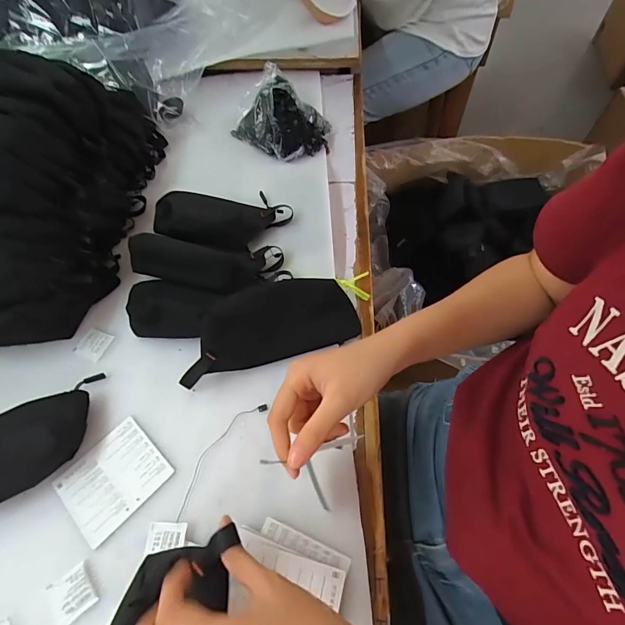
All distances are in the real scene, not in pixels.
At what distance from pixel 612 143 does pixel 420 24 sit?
1.095m

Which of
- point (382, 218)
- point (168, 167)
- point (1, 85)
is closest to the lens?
point (1, 85)

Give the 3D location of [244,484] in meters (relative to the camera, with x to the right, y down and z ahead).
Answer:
(-0.072, 0.182, 0.395)

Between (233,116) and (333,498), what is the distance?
0.672m

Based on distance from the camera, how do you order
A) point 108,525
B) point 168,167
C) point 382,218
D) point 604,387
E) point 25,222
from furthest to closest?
1. point 382,218
2. point 168,167
3. point 25,222
4. point 108,525
5. point 604,387

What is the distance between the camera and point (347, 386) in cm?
28.9

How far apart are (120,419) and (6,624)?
0.197m

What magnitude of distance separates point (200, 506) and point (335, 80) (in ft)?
2.625

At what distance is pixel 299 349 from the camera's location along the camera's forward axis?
18.17 inches

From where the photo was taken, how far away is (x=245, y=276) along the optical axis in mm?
490

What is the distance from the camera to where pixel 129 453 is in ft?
1.373

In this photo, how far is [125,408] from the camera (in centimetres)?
44.6

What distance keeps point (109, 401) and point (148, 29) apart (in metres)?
0.671

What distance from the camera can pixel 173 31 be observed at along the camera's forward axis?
0.699m

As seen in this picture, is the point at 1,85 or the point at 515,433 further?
the point at 1,85

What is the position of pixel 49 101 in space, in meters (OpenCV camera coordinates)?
(-0.351, -0.282, 0.497)

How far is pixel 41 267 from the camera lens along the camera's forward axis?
1.453 ft

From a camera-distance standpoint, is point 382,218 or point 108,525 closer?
point 108,525

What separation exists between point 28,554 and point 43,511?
3.8 cm

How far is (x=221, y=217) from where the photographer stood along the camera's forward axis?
0.530 metres

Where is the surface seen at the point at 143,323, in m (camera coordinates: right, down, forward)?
(-0.220, 0.014, 0.484)

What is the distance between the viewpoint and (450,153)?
94.4 cm

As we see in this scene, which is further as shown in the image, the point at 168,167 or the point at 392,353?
the point at 168,167
